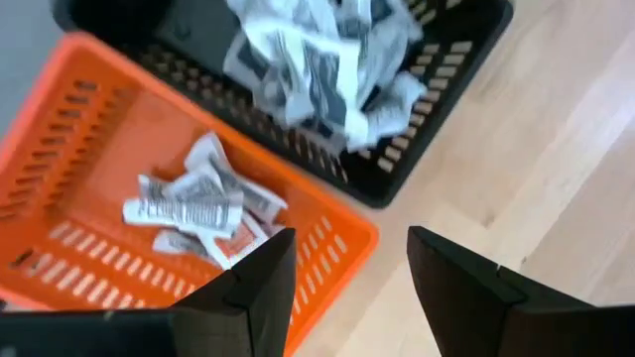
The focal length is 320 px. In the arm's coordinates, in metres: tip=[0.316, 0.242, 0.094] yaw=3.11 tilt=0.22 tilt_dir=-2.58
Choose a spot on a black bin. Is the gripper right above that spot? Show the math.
Black bin: at (436, 89)
Going straight down, the gripper lands at: (328, 206)
Gap right in the image ≈ 0.056 m
Gap up in the image ≈ 0.051 m
Image right, in the arm's axes = (cos(yaw), sin(yaw)) = (cos(3.11), sin(3.11)) = (-1.000, 0.032)
Image up, in the arm's axes = (-sin(yaw), cos(yaw)) = (-0.032, -1.000)
Move = gap right × image right + gap up × image up = 0.056 × (-1.000, 0.032) + 0.051 × (-0.032, -1.000) = (-0.058, -0.049) m
Target = tip + move = (0.316, 0.242) + (-0.058, -0.049) = (0.258, 0.193) m
Length of the move = √((-0.058)² + (-0.049)²) = 0.076 m
Lined up (within 0.02 m)? 0.076 ≥ 0.02, so no
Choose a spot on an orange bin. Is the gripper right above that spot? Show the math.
Orange bin: at (109, 149)
Going straight down, the gripper lands at: (328, 206)
Gap right in the image ≈ -0.110 m
Gap up in the image ≈ 0.023 m
Image right, in the arm's axes = (cos(yaw), sin(yaw)) = (cos(3.11), sin(3.11)) = (-1.000, 0.032)
Image up, in the arm's axes = (-sin(yaw), cos(yaw)) = (-0.032, -1.000)
Move = gap right × image right + gap up × image up = -0.110 × (-1.000, 0.032) + 0.023 × (-0.032, -1.000) = (0.109, -0.027) m
Target = tip + move = (0.316, 0.242) + (0.109, -0.027) = (0.425, 0.215) m
Length of the move = √(0.109² + (-0.027)²) = 0.112 m
Lined up (within 0.02 m)? 0.112 ≥ 0.02, so no
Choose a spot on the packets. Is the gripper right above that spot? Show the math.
Packets: at (203, 202)
Going straight down, the gripper lands at: (328, 206)
Gap right in the image ≈ -0.061 m
Gap up in the image ≈ -0.007 m
Image right, in the arm's axes = (cos(yaw), sin(yaw)) = (cos(3.11), sin(3.11)) = (-1.000, 0.032)
Image up, in the arm's axes = (-sin(yaw), cos(yaw)) = (-0.032, -1.000)
Move = gap right × image right + gap up × image up = -0.061 × (-1.000, 0.032) + (-0.007) × (-0.032, -1.000) = (0.061, 0.005) m
Target = tip + move = (0.316, 0.242) + (0.061, 0.005) = (0.377, 0.247) m
Length of the move = √(0.061² + 0.005²) = 0.061 m
Lined up (within 0.02 m)? 0.061 ≥ 0.02, so no
